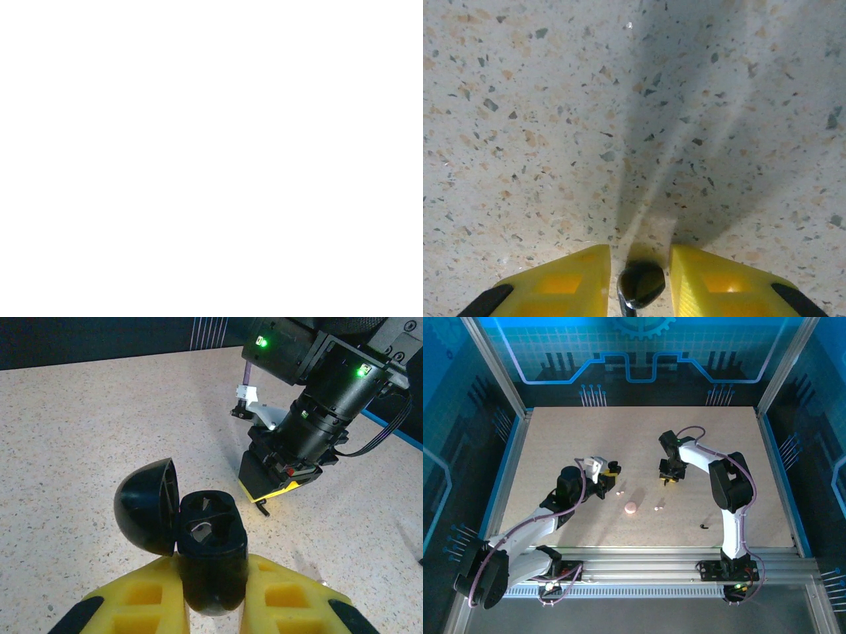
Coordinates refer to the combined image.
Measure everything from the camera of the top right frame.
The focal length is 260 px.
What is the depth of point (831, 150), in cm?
7.0
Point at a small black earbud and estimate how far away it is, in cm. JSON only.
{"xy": [642, 283], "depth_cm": 9.1}
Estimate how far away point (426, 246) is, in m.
0.112
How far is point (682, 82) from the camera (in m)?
0.069
